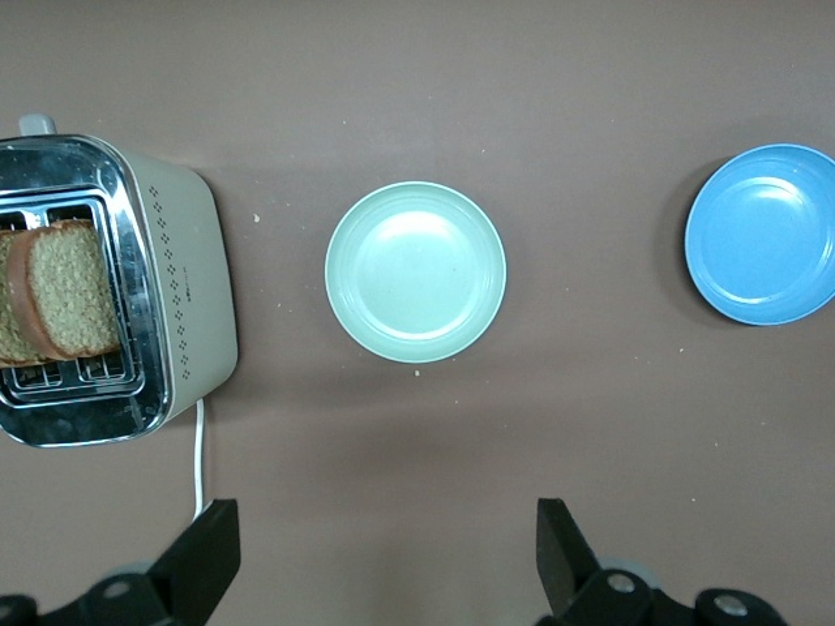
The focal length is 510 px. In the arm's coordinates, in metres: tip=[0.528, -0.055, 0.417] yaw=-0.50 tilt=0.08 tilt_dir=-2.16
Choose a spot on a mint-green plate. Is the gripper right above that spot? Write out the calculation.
Mint-green plate: pixel (415, 268)
Spot straight below the gripper: (415, 311)
Error right in the image: about 0.001 m
Error up in the image: about 0.050 m
Image right, in the arm's axes = (cos(yaw), sin(yaw)) = (cos(-0.50), sin(-0.50)) = (0.878, -0.479)
Image up, in the arm's axes = (-sin(yaw), cos(yaw)) = (0.479, 0.878)
Move = error right * image right + error up * image up = 0.001 * (0.878, -0.479) + 0.050 * (0.479, 0.878) = (0.025, 0.043) m
Target = tip + move = (0.528, -0.055) + (0.025, 0.043) = (0.553, -0.012) m
Length of the move = sqrt(0.025^2 + 0.043^2) = 0.050 m
Lined up (within 0.02 m)? 0.050 >= 0.02, so no
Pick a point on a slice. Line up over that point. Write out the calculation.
Slice: pixel (59, 292)
Spot straight below the gripper: (415, 311)
Error right in the image: about -0.261 m
Error up in the image: about 0.051 m
Image right, in the arm's axes = (cos(yaw), sin(yaw)) = (cos(-0.50), sin(-0.50)) = (0.878, -0.479)
Image up, in the arm's axes = (-sin(yaw), cos(yaw)) = (0.479, 0.878)
Move = error right * image right + error up * image up = -0.261 * (0.878, -0.479) + 0.051 * (0.479, 0.878) = (-0.205, 0.170) m
Target = tip + move = (0.528, -0.055) + (-0.205, 0.170) = (0.323, 0.115) m
Length of the move = sqrt((-0.205)^2 + 0.170^2) = 0.266 m
Lined up already (within 0.02 m)? 0.266 >= 0.02, so no
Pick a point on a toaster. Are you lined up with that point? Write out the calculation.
Toaster: pixel (151, 211)
Spot straight below the gripper: (415, 311)
Error right in the image: about -0.210 m
Error up in the image: about 0.112 m
Image right, in the arm's axes = (cos(yaw), sin(yaw)) = (cos(-0.50), sin(-0.50)) = (0.878, -0.479)
Image up, in the arm's axes = (-sin(yaw), cos(yaw)) = (0.479, 0.878)
Move = error right * image right + error up * image up = -0.210 * (0.878, -0.479) + 0.112 * (0.479, 0.878) = (-0.131, 0.199) m
Target = tip + move = (0.528, -0.055) + (-0.131, 0.199) = (0.397, 0.144) m
Length of the move = sqrt((-0.131)^2 + 0.199^2) = 0.238 m
Lined up (within 0.02 m)? 0.238 >= 0.02, so no
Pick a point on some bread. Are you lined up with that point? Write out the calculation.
Bread: pixel (16, 351)
Spot straight below the gripper: (415, 311)
Error right in the image: about -0.309 m
Error up in the image: about 0.006 m (measured in the arm's xy plane; from this camera angle, the point appears below the landing spot)
Image right, in the arm's axes = (cos(yaw), sin(yaw)) = (cos(-0.50), sin(-0.50)) = (0.878, -0.479)
Image up, in the arm's axes = (-sin(yaw), cos(yaw)) = (0.479, 0.878)
Move = error right * image right + error up * image up = -0.309 * (0.878, -0.479) + 0.006 * (0.479, 0.878) = (-0.268, 0.153) m
Target = tip + move = (0.528, -0.055) + (-0.268, 0.153) = (0.260, 0.098) m
Length of the move = sqrt((-0.268)^2 + 0.153^2) = 0.309 m
Lined up (within 0.02 m)? 0.309 >= 0.02, so no
